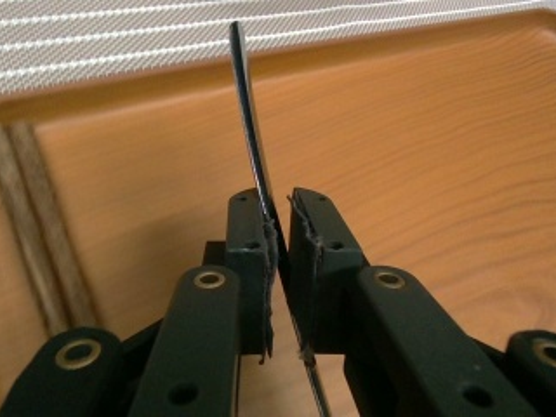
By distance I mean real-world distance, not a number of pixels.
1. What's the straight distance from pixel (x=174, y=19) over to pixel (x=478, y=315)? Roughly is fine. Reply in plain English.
Between pixel (x=174, y=19) and pixel (x=478, y=315), the distance is 0.18 m.
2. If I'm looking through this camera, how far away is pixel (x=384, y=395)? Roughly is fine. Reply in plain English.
Pixel (x=384, y=395) sits 0.06 m from the camera.
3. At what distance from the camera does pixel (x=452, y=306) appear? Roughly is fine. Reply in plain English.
The estimated depth of pixel (x=452, y=306) from the camera is 0.15 m.
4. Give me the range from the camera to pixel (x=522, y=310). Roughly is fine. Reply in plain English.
Looking through the camera, pixel (x=522, y=310) is about 0.17 m away.
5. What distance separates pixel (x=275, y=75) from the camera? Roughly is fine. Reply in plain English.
In camera coordinates, pixel (x=275, y=75) has a depth of 0.17 m.
